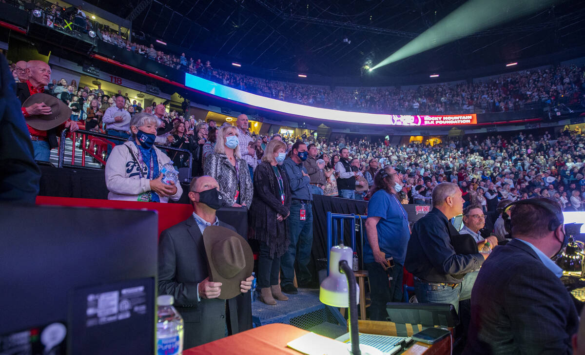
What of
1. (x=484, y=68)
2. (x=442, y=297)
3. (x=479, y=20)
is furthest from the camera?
(x=484, y=68)

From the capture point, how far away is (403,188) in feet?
29.9

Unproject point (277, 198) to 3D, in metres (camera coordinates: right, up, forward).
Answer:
(-0.18, -0.25, 3.57)

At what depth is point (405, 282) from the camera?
4.08 metres

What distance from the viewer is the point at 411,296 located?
151 inches

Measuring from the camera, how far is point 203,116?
2036cm

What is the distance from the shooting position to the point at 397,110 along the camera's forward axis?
24766mm

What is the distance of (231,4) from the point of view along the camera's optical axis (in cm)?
1545

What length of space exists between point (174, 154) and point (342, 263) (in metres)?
4.64

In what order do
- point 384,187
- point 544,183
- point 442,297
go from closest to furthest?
point 442,297 → point 384,187 → point 544,183

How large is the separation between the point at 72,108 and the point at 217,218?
268 inches

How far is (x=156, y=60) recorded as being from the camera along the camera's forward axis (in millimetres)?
14617

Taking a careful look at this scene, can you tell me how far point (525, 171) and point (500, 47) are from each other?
1019 centimetres

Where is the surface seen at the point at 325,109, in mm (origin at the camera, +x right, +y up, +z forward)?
(2595, 5266, 22984)

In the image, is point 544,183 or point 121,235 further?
point 544,183

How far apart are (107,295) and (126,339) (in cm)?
9

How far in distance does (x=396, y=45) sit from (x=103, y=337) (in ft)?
76.8

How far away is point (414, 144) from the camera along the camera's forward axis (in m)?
22.9

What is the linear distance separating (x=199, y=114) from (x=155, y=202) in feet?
61.9

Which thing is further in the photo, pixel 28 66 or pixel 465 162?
pixel 465 162

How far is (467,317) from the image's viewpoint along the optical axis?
271cm

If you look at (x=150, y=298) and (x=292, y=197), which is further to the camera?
(x=292, y=197)

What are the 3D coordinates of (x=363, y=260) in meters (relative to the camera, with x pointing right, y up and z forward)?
(0.89, -1.04, 3.70)
